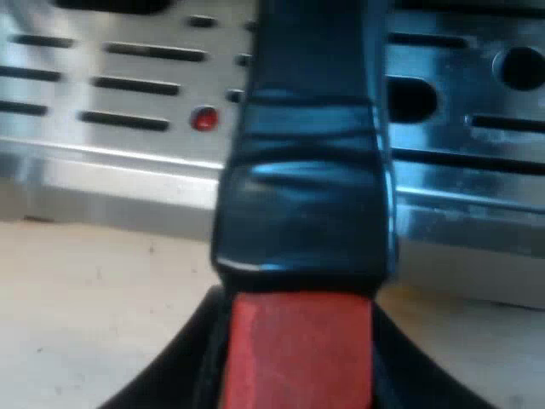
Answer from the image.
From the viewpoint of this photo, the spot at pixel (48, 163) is 0.198 m away.
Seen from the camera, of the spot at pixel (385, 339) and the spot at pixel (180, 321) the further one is the spot at pixel (180, 321).
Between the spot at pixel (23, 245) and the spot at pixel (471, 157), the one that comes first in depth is the spot at pixel (471, 157).
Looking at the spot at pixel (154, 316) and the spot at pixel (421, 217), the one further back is the spot at pixel (154, 316).
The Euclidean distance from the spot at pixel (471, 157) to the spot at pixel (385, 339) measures 0.115 m.
